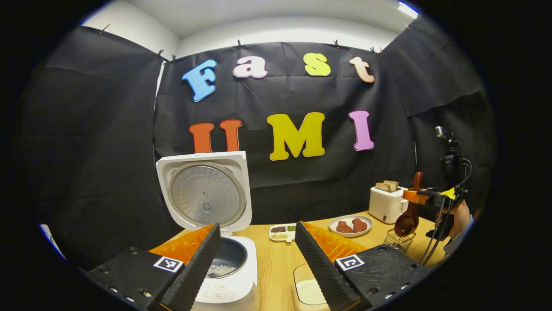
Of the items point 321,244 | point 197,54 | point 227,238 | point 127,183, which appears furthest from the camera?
point 197,54

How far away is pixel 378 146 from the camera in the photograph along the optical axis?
888 mm

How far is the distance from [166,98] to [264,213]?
104.5cm

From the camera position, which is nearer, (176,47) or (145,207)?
(145,207)

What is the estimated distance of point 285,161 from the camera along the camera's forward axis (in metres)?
0.896

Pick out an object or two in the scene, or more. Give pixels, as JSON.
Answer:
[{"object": "wire chopstick holder", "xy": [398, 240]}, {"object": "white rice cooker", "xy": [222, 283]}]

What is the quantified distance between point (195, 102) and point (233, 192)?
0.793m

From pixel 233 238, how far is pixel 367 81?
1.238 meters

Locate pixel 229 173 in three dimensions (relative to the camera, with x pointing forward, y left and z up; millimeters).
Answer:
(333, 100, -46)

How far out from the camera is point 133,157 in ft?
2.002

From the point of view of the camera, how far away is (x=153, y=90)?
2.413ft

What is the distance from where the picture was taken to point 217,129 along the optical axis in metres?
0.853

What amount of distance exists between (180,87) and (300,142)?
882mm

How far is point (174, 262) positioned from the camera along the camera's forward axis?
0.181 ft

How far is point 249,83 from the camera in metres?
0.868

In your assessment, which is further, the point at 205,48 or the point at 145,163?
the point at 205,48

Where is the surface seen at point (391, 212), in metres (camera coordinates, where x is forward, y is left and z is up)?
(0.479, -0.478, -0.259)

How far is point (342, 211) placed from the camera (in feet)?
2.927
